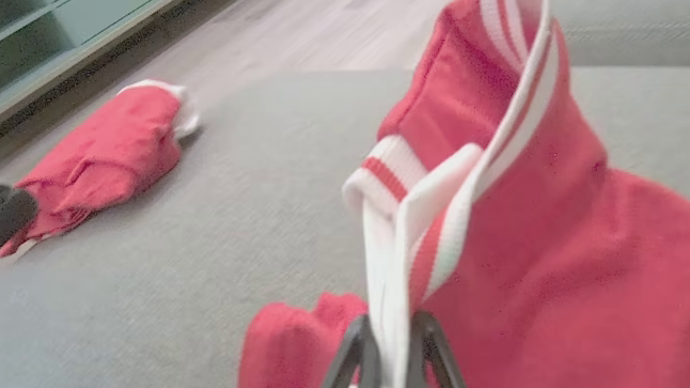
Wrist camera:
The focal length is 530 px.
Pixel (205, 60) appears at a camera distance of 209.2 cm.
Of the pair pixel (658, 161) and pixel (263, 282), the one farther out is pixel (263, 282).
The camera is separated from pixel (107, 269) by 39.6 cm.
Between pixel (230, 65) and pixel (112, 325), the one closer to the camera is pixel (112, 325).
